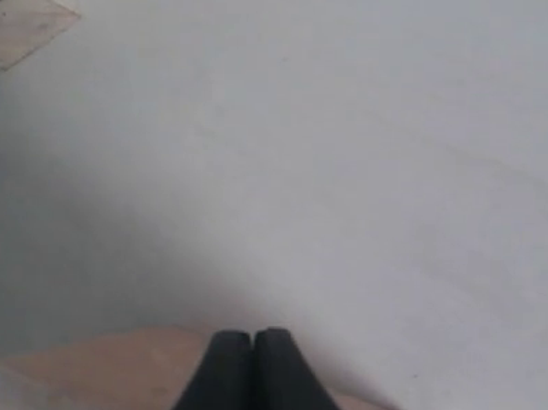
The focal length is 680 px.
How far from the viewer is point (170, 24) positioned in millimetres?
224

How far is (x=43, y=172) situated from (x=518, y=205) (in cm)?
15.6

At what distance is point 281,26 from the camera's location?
210 mm

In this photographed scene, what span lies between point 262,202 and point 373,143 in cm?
3.8

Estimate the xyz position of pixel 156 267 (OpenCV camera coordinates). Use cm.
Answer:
(-3.8, 2.0, 21.8)

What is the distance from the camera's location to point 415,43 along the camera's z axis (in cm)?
19.6

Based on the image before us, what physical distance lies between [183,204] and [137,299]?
0.035 meters

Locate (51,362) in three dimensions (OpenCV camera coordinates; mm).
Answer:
(-50, 35, 151)

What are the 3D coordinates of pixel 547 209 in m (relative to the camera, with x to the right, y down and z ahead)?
(0.071, 0.001, 0.181)

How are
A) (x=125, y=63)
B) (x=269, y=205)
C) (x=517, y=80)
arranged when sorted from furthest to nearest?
(x=125, y=63) > (x=269, y=205) > (x=517, y=80)

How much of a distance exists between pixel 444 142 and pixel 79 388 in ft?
0.379

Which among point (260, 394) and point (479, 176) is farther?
point (479, 176)

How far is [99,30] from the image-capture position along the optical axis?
0.233 meters

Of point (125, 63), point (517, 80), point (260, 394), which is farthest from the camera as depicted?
point (125, 63)

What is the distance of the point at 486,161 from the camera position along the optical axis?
187mm

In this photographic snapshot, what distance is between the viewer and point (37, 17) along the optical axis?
227mm

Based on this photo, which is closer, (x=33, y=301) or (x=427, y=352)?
(x=427, y=352)

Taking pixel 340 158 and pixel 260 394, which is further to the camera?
pixel 340 158

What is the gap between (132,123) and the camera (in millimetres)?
226

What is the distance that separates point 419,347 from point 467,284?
0.022m

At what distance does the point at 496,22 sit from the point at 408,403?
107 mm

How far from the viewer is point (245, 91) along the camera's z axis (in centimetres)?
21.2

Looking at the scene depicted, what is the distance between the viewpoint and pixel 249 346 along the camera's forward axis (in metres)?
0.110
